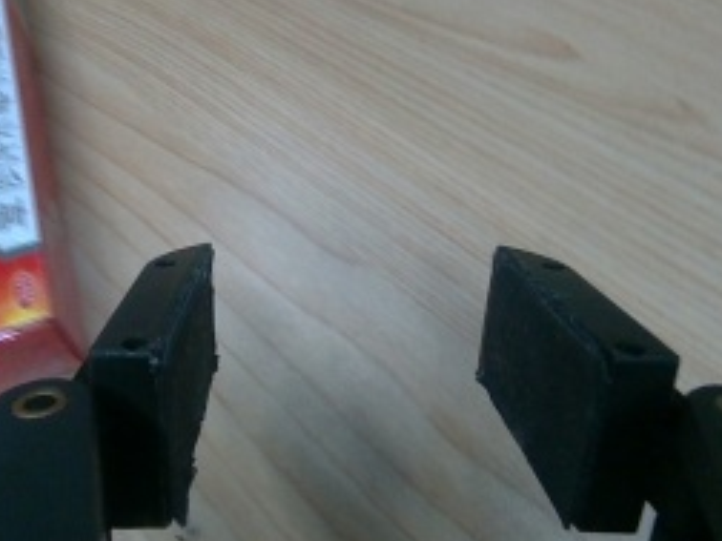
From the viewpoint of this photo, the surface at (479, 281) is 145 mm away.
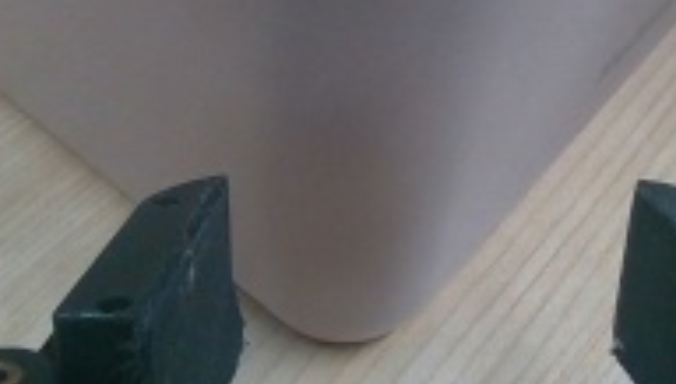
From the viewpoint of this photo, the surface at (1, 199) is 183 mm away.
